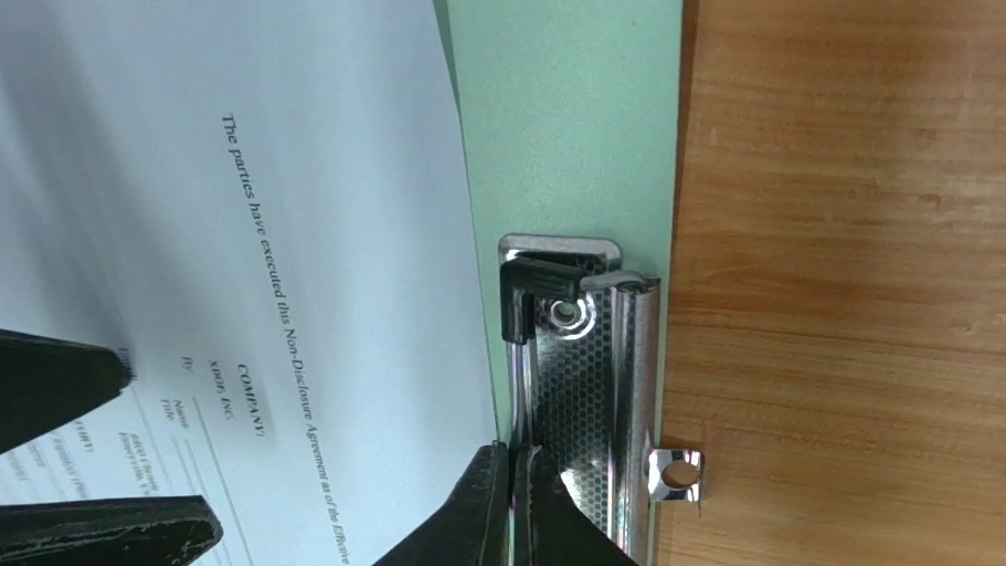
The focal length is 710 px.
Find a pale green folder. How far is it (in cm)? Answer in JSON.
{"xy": [565, 51], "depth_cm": 11.2}
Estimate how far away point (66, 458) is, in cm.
21.9
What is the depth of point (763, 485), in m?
0.14
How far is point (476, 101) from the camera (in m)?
0.12
